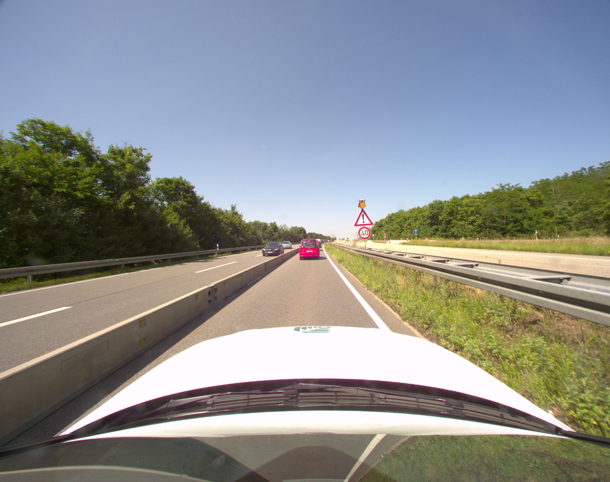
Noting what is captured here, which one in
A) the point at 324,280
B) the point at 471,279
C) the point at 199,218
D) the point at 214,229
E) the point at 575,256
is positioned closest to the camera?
the point at 471,279

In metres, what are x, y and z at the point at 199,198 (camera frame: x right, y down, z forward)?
(-13.63, -5.00, 28.47)

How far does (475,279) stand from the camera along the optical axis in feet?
12.2

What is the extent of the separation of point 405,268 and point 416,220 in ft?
214

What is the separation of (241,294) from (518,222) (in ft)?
172

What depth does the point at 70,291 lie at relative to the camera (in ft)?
25.1

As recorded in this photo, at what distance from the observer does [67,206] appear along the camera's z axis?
38.1ft

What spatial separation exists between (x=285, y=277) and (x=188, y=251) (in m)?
16.5

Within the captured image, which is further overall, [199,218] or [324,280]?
[199,218]

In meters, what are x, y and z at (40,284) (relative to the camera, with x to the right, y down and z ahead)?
(-10.09, 1.66, 8.56)

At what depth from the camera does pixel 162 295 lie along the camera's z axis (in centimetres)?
678

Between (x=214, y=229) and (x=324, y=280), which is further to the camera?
(x=214, y=229)

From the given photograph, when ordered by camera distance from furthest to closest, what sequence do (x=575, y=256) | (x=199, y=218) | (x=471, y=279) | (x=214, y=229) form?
(x=214, y=229), (x=199, y=218), (x=575, y=256), (x=471, y=279)

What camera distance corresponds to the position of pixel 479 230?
150 ft

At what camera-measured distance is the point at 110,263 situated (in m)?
11.7

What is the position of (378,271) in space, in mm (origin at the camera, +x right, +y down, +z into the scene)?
(2693, 1215, 8912)

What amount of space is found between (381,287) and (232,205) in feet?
128

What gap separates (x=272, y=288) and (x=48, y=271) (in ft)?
30.3

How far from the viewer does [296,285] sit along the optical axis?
7.76 meters

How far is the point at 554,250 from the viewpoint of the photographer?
14.0 metres

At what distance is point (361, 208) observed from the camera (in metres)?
13.4

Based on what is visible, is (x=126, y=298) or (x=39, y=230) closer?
(x=126, y=298)

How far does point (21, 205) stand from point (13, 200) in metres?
0.41
